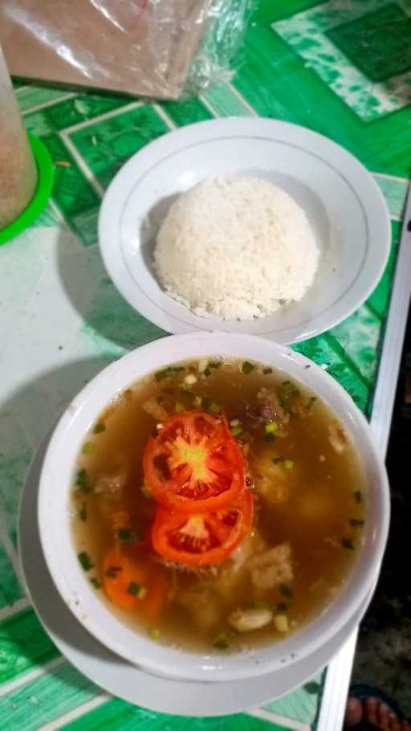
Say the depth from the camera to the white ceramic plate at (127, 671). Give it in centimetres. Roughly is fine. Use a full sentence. From where the picture was taken, the white ceramic plate at (127, 671) is about 47 cm away.
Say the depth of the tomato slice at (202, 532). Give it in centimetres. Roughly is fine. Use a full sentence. From where the picture was taken, the tomato slice at (202, 532) is about 48 cm away.
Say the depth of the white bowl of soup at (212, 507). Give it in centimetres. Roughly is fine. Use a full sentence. From where the picture was taken, the white bowl of soup at (212, 507) is about 48 cm away.
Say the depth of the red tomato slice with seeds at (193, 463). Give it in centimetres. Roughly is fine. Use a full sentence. From where the picture was taken, the red tomato slice with seeds at (193, 463) is about 49 cm away.
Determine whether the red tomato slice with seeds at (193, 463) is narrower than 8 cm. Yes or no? Yes
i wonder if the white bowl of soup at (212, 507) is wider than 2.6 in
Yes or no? Yes
